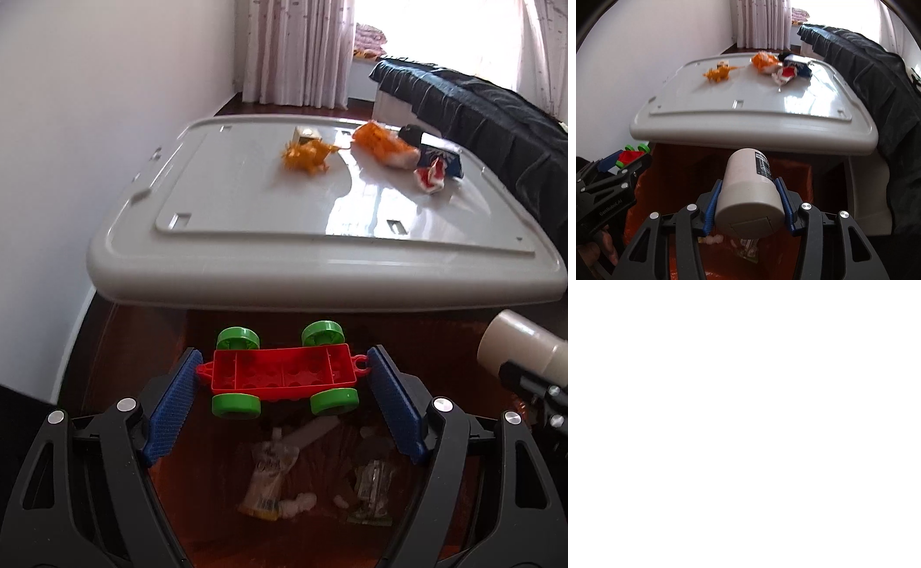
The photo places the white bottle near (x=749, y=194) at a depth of 3.0 inches.
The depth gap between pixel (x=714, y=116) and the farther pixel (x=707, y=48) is 28.2 inches.
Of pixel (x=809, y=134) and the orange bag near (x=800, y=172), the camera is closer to pixel (x=809, y=134).
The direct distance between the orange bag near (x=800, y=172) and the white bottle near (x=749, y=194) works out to 7.1 inches.
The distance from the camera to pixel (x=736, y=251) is 14.0 inches.
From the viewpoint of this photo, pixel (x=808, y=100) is 10.2 inches away.
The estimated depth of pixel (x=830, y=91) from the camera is 11.2 inches.
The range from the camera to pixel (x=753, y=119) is 9.1 inches.
